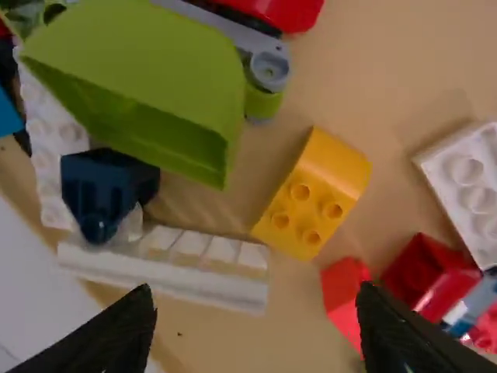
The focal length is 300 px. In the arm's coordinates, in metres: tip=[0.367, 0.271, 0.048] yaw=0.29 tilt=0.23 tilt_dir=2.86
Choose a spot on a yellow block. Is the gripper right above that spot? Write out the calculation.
Yellow block: pixel (314, 194)
Spot straight below the gripper: (276, 230)
Error right in the picture ≈ 0.016 m
Error up in the picture ≈ 0.018 m
Picture right, in the arm's axes = (cos(yaw), sin(yaw)) = (cos(0.29), sin(0.29)) = (0.958, 0.286)
Picture up, in the arm's axes = (-sin(yaw), cos(yaw)) = (-0.286, 0.958)
Move = error right × picture right + error up × picture up = 0.016 × (0.958, 0.286) + 0.018 × (-0.286, 0.958) = (0.010, 0.022) m
New position = tip + move = (0.367, 0.271) + (0.010, 0.022) = (0.377, 0.293) m
Distance to move = √(0.010² + 0.022²) = 0.024 m
Lined up (within 0.02 m)? 0.024 ≥ 0.02, so no
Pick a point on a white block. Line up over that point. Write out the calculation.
White block: pixel (168, 268)
Spot straight below the gripper: (276, 230)
Error right in the picture ≈ -0.045 m
Error up in the picture ≈ -0.012 m
Picture right, in the arm's axes = (cos(yaw), sin(yaw)) = (cos(0.29), sin(0.29)) = (0.958, 0.286)
Picture up, in the arm's axes = (-sin(yaw), cos(yaw)) = (-0.286, 0.958)
Move = error right × picture right + error up × picture up = -0.045 × (0.958, 0.286) + (-0.012) × (-0.286, 0.958) = (-0.040, -0.024) m
New position = tip + move = (0.367, 0.271) + (-0.040, -0.024) = (0.327, 0.247) m
Distance to move = √((-0.040)² + (-0.024)²) = 0.047 m
Lined up to begin with (within 0.02 m)? 0.047 ≥ 0.02, so no
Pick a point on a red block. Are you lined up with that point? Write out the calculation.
Red block: pixel (342, 292)
Spot straight below the gripper: (276, 230)
Error right in the picture ≈ 0.032 m
Error up in the picture ≈ -0.032 m
Picture right, in the arm's axes = (cos(yaw), sin(yaw)) = (cos(0.29), sin(0.29)) = (0.958, 0.286)
Picture up, in the arm's axes = (-sin(yaw), cos(yaw)) = (-0.286, 0.958)
Move = error right × picture right + error up × picture up = 0.032 × (0.958, 0.286) + (-0.032) × (-0.286, 0.958) = (0.040, -0.022) m
New position = tip + move = (0.367, 0.271) + (0.040, -0.022) = (0.407, 0.249) m
Distance to move = √(0.040² + (-0.022)²) = 0.046 m
Lined up (within 0.02 m)? 0.046 ≥ 0.02, so no
